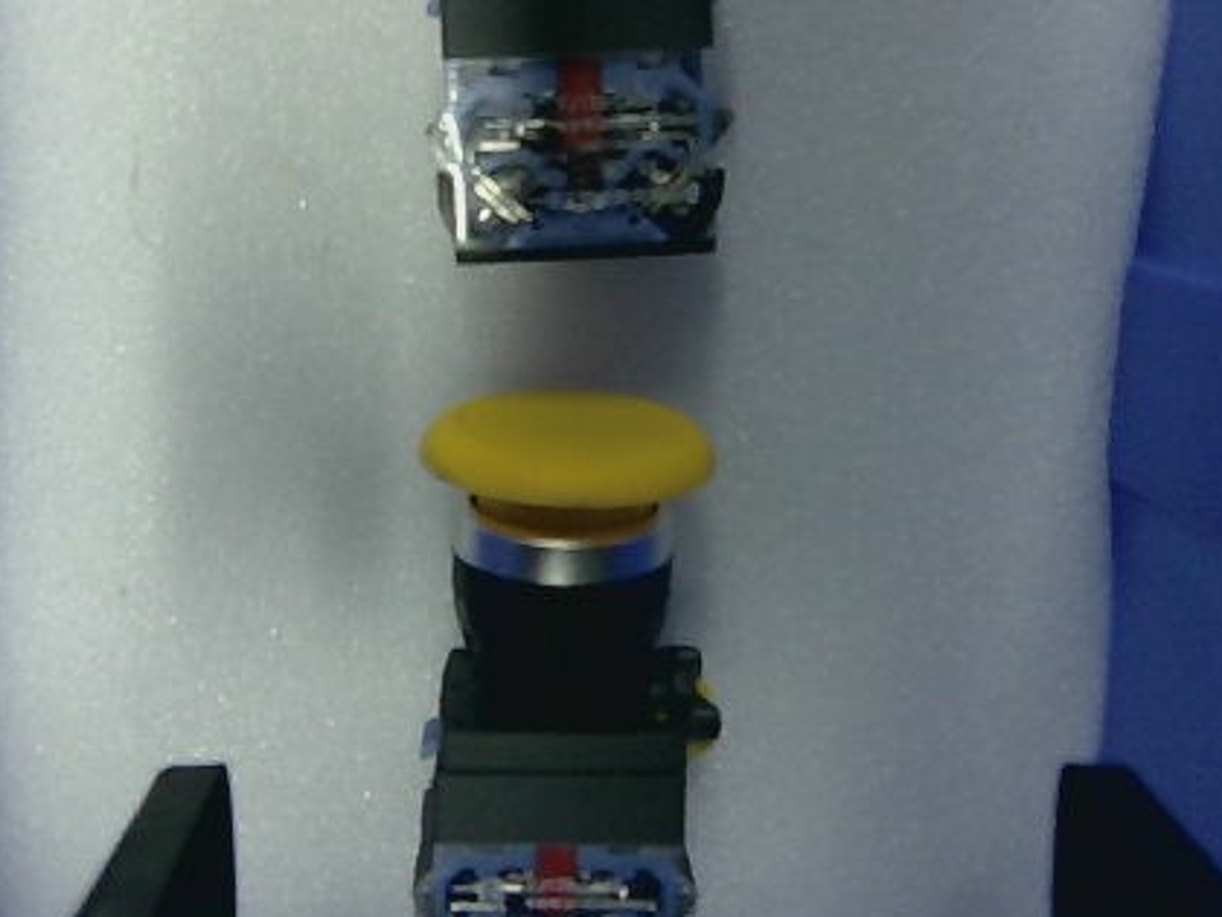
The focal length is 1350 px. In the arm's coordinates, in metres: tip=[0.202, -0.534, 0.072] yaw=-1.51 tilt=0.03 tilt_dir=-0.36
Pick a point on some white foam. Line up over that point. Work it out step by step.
White foam: pixel (225, 318)
Where the gripper would land: (648, 748)
Gap right in the picture ≈ -0.059 m
Gap up in the picture ≈ 0.054 m
Picture right, in the arm's axes = (cos(yaw), sin(yaw)) = (cos(-1.51), sin(-1.51)) = (0.061, -0.998)
Picture up, in the arm's axes = (-sin(yaw), cos(yaw)) = (0.998, 0.061)
Move = gap right × picture right + gap up × picture up = -0.059 × (0.061, -0.998) + 0.054 × (0.998, 0.061) = (0.050, 0.062) m
New position = tip + move = (0.202, -0.534) + (0.050, 0.062) = (0.252, -0.472) m
Length of the move = √(0.050² + 0.062²) = 0.080 m
Lined up before moving (within 0.02 m)? 0.080 ≥ 0.02, so no
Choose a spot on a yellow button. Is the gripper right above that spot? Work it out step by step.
Yellow button: pixel (533, 446)
Where the gripper would land: (648, 748)
Gap right in the picture ≈ -0.014 m
Gap up in the picture ≈ 0.039 m
Picture right, in the arm's axes = (cos(yaw), sin(yaw)) = (cos(-1.51), sin(-1.51)) = (0.061, -0.998)
Picture up, in the arm's axes = (-sin(yaw), cos(yaw)) = (0.998, 0.061)
Move = gap right × picture right + gap up × picture up = -0.014 × (0.061, -0.998) + 0.039 × (0.998, 0.061) = (0.038, 0.016) m
New position = tip + move = (0.202, -0.534) + (0.038, 0.016) = (0.240, -0.518) m
Length of the move = √(0.038² + 0.016²) = 0.041 m
Lined up (within 0.02 m)? 0.041 ≥ 0.02, so no
